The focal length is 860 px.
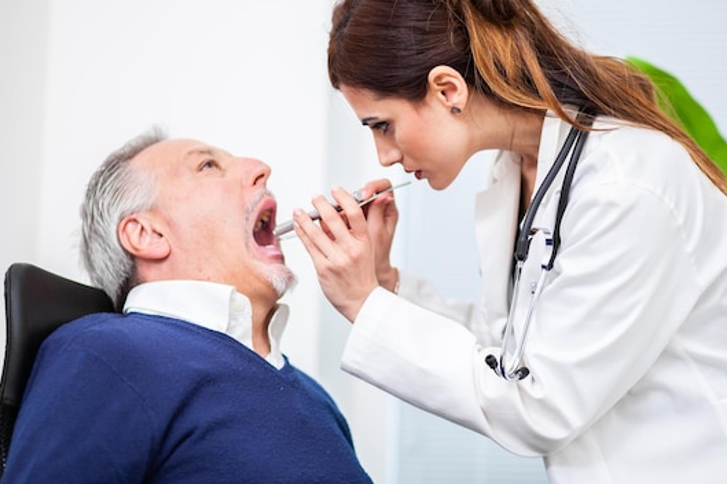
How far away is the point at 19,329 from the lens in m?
1.35

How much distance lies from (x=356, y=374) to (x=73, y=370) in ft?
1.36

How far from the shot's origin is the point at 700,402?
1.21 metres

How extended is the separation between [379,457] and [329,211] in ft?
3.65

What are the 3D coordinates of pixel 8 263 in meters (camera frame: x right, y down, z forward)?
(-0.83, 0.05, 2.03)

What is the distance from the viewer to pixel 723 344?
1231 mm

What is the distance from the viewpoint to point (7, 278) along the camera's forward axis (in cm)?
136

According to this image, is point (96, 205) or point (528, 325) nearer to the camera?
point (528, 325)

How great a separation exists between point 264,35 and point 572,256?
1252mm

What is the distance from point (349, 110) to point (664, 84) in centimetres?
81

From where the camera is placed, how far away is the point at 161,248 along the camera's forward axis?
5.14 feet

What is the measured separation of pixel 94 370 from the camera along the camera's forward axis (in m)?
1.23

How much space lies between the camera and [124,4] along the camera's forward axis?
2.16 m

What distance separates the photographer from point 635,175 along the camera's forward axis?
3.92 feet

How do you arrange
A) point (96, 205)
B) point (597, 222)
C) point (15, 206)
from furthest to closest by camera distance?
1. point (15, 206)
2. point (96, 205)
3. point (597, 222)

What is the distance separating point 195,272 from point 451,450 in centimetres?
108

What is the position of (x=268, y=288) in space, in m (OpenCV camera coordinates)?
(-0.17, 0.08, 1.58)

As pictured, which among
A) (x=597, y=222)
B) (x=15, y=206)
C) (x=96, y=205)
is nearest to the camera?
(x=597, y=222)

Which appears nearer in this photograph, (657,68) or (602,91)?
(602,91)

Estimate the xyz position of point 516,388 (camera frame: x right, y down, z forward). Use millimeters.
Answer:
(215, 206, 1213)

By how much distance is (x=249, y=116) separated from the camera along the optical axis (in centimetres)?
217

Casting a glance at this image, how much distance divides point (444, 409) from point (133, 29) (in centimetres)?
139

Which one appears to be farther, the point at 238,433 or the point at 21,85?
the point at 21,85
